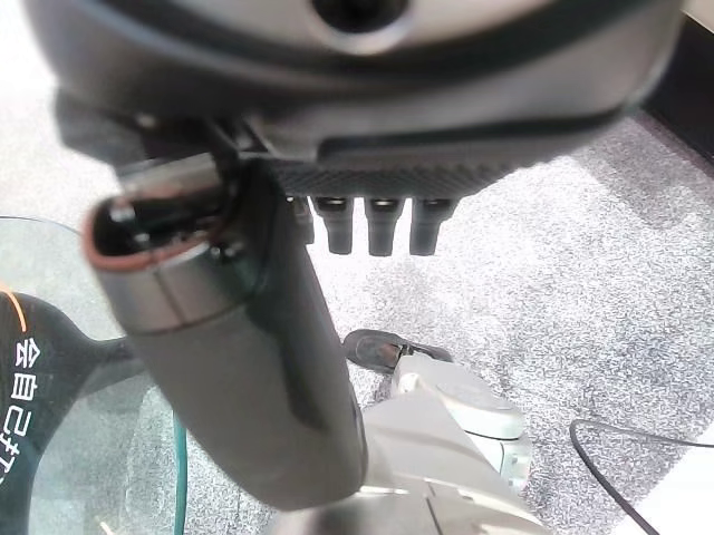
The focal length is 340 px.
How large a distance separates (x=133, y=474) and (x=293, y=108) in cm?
78.8

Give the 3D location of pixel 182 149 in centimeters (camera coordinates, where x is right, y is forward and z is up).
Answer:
(-2.6, 5.2, 1.9)

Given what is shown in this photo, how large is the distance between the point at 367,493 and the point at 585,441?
1.858 feet

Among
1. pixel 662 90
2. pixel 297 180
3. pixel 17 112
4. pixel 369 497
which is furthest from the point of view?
pixel 17 112

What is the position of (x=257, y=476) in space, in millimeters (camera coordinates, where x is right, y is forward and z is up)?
(-24, 84, -49)

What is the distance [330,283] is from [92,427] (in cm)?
52.3

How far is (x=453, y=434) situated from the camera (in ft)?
0.66

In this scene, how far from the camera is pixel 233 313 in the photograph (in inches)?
2.09

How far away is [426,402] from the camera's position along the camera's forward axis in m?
0.26

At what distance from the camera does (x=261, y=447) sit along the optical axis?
0.252 feet

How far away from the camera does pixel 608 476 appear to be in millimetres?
521

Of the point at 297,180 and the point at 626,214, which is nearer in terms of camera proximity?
the point at 297,180

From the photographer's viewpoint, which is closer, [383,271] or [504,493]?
[504,493]

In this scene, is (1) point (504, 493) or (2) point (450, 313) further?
(2) point (450, 313)

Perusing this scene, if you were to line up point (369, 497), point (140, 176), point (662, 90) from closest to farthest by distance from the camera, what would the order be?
point (140, 176) < point (369, 497) < point (662, 90)

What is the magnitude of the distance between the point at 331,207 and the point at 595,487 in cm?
65.7

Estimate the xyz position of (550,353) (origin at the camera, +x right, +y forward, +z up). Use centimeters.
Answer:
(32.2, 55.0, -12.5)

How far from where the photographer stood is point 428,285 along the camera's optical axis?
58.2 cm

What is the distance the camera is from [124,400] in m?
0.64

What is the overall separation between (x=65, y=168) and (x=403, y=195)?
0.89 meters

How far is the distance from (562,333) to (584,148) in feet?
1.07

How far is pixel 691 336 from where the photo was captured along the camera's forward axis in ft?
1.75

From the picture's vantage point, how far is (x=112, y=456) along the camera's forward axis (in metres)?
0.62
